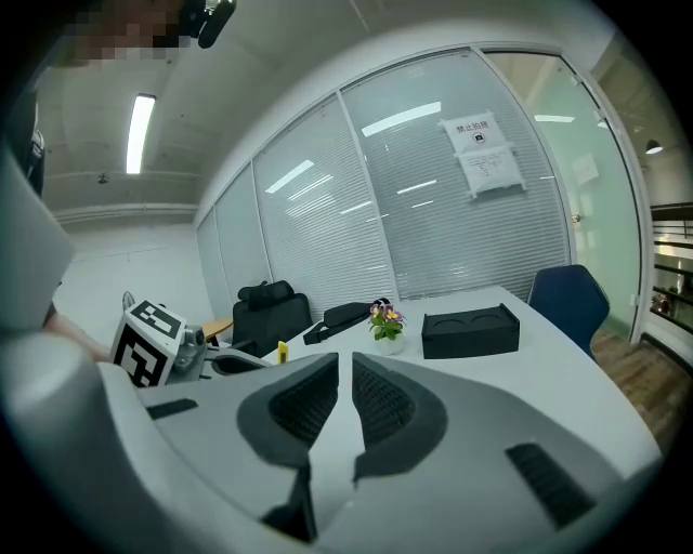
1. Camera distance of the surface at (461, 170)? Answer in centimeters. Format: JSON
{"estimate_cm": 65.6}
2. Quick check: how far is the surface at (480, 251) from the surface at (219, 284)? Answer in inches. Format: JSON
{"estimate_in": 117.2}
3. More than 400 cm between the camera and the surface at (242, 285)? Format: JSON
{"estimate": false}
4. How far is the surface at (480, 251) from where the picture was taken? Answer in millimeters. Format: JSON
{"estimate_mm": 696}
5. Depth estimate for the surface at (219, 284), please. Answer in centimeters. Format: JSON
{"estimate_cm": 210.7}
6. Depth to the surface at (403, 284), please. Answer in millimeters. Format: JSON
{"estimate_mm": 921}
